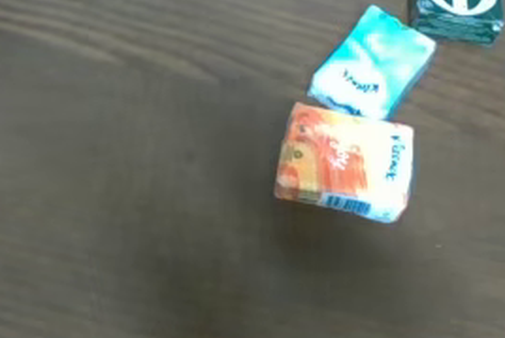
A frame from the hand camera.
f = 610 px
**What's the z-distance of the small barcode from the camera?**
Roughly 35cm.

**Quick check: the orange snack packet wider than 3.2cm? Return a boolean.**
True

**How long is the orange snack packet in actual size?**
Roughly 8cm.

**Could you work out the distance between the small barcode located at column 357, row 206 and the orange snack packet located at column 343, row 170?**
Roughly 2cm.

